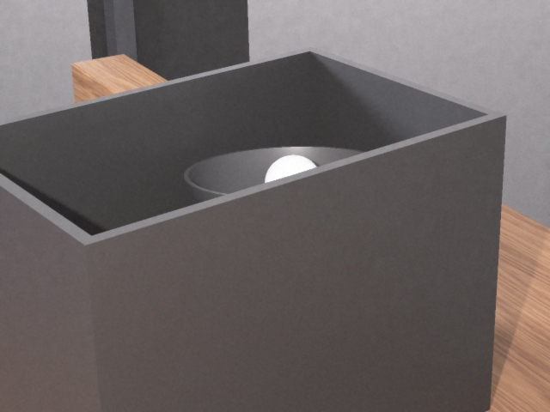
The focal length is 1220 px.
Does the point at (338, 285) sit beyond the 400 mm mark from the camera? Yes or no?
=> Yes
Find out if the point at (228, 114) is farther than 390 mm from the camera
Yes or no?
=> Yes
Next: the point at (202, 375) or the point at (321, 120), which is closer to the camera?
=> The point at (202, 375)
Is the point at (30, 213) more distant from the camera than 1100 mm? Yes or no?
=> No
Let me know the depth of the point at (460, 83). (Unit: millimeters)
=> 3503 mm
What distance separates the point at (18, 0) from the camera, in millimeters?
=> 4523 mm
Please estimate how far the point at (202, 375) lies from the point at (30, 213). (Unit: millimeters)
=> 132 mm
